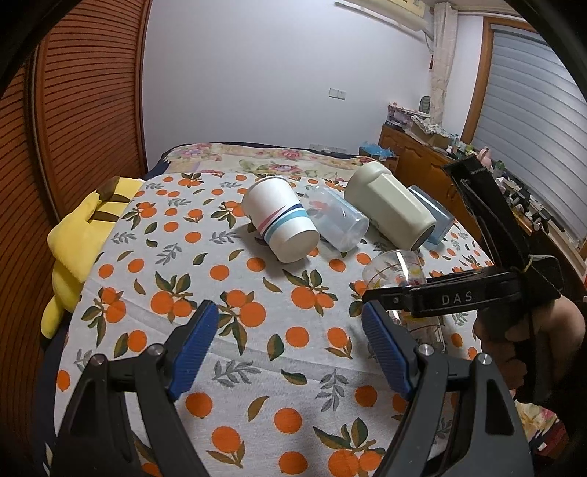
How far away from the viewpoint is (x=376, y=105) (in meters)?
1.933

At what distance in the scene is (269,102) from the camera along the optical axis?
178.5cm

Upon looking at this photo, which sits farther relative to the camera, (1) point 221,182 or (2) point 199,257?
(1) point 221,182

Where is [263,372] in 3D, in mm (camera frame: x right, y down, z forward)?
(-22, 103, 158)

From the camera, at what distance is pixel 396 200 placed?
287mm

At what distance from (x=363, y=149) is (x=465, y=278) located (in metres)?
2.104

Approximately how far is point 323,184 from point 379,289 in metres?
0.295

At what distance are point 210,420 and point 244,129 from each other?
220.9cm

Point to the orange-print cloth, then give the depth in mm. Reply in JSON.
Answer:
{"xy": [206, 286], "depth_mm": 211}

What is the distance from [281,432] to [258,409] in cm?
2.6

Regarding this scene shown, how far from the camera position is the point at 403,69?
1.639m

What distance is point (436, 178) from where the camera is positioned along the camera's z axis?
4.778ft

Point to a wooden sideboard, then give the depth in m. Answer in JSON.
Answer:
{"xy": [422, 161], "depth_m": 1.580}

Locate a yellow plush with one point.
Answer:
(81, 239)

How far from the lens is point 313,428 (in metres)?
0.127

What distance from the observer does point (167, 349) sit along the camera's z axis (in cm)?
6.7

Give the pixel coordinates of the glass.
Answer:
(400,272)

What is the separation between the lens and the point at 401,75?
1691mm

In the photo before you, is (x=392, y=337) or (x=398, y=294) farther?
(x=398, y=294)

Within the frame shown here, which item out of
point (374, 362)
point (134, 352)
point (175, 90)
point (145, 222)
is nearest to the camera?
point (134, 352)

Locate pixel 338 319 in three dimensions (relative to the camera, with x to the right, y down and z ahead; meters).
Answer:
(0.046, 0.074, 0.209)
